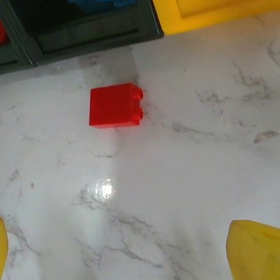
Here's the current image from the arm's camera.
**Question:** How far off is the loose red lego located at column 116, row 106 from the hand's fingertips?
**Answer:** 0.15 m, roughly.

